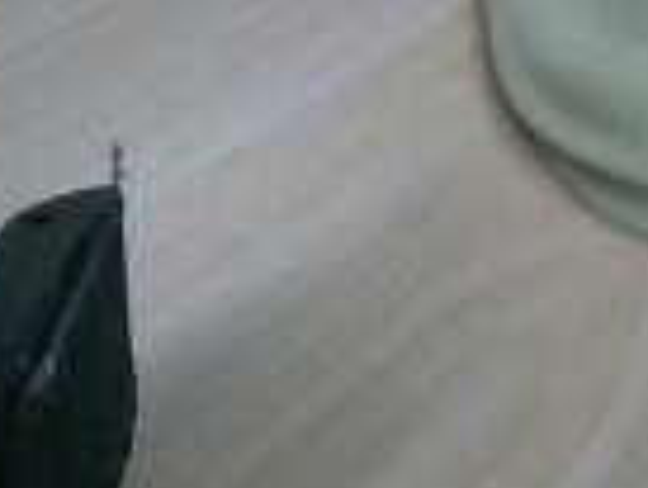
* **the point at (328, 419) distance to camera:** 132 mm
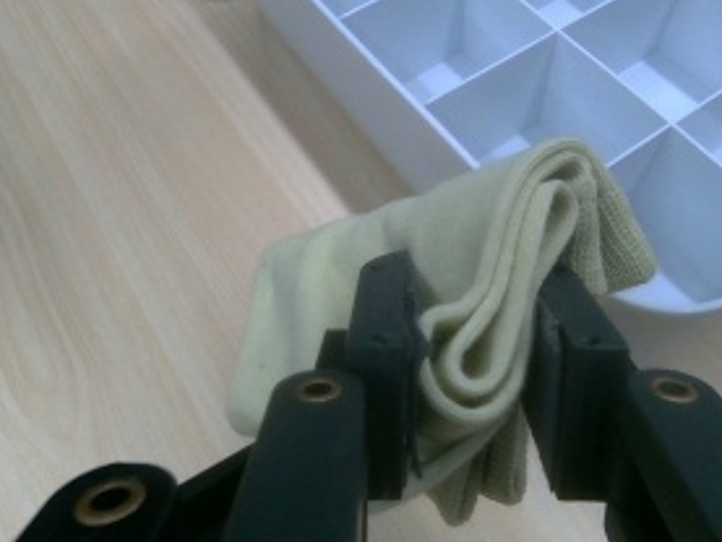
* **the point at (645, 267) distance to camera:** 95 mm
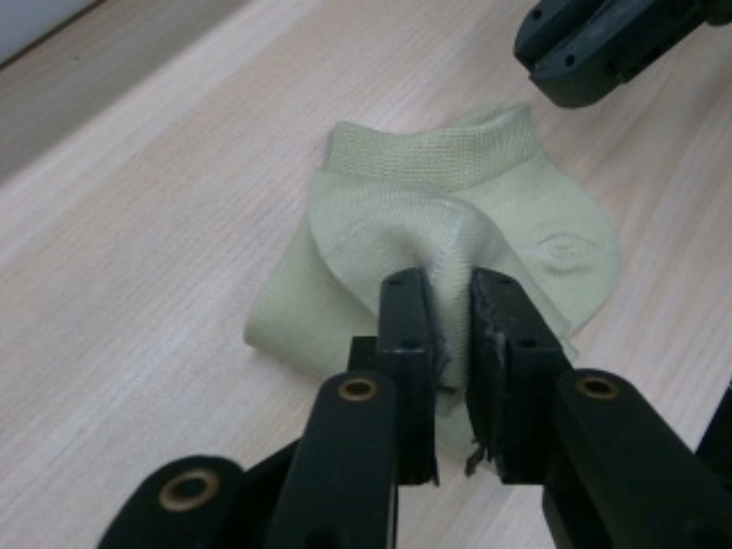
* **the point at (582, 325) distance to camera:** 153 mm
